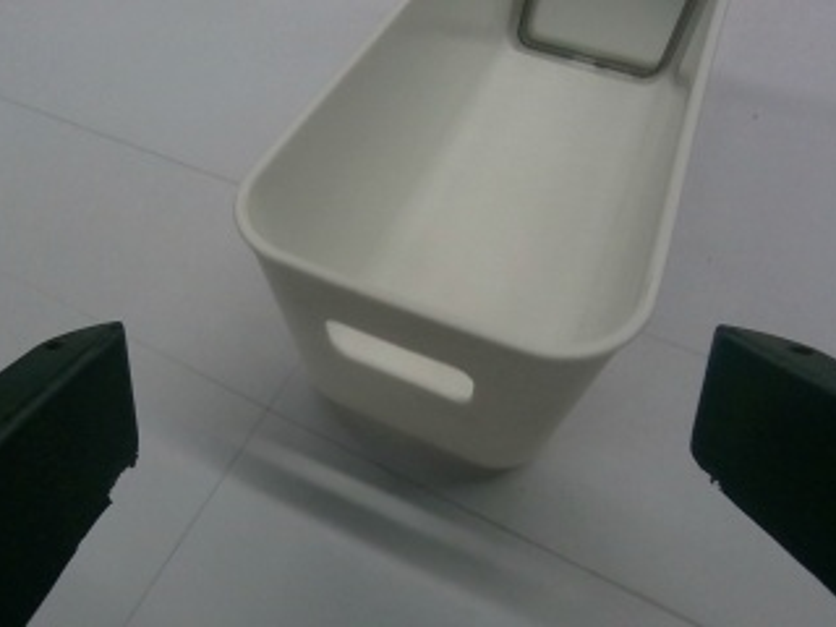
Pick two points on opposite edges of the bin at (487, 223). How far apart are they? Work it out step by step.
True size ≈ 9.7 cm
Edges: (268, 157), (667, 249)
Size in the image = √((667 − 268)² + (249 − 157)²) = 409 px
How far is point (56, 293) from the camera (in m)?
0.25
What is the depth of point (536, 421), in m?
0.15
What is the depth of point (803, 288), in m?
0.23
